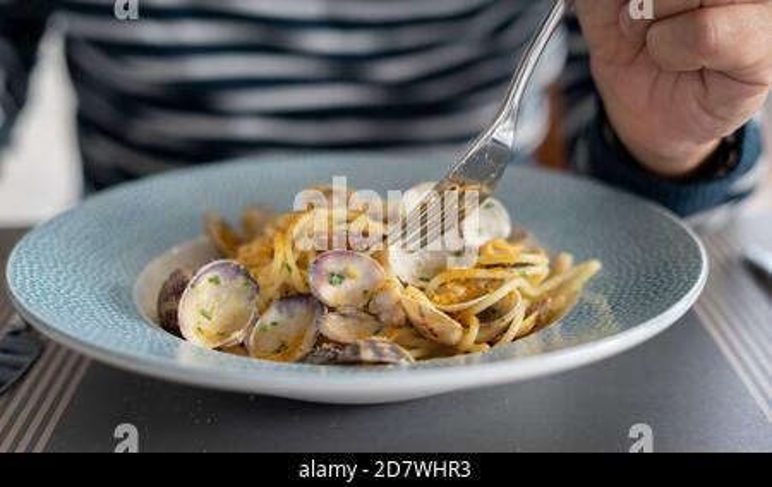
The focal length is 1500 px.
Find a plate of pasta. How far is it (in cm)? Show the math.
Position in the image: (352, 283)
Opposite edges: (7, 278), (702, 278)
Size in the image = 702 - 7 = 695 px
Real size ≈ 26.9 cm
Distance from the camera = focal length × real size / size in the image = 1500 × 26.9 / 695 = 58.1 cm
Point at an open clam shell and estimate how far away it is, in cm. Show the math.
Position in the image: (218, 306)
Opposite edges: (196, 343), (241, 266)
Size in the image = √((241 - 196)² + (343 - 266)²) = 89 px
Real size ≈ 3.4 cm
Distance from the camera = focal length × real size / size in the image = 1500 × 3.4 / 89 = 57.3 cm
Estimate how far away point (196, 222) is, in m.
0.67
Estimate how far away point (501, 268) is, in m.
0.58
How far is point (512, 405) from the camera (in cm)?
54.9
